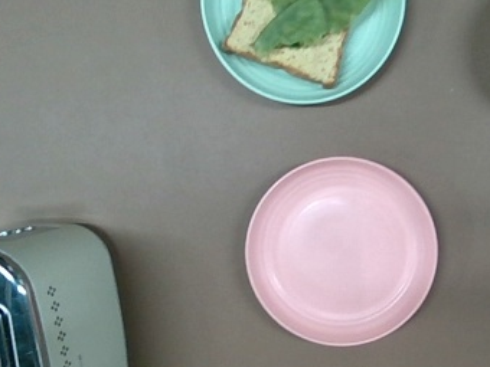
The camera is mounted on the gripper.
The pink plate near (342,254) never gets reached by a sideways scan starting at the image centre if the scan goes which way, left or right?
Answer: left
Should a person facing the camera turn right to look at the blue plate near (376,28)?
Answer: no
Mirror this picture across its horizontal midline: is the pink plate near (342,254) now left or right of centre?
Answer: right
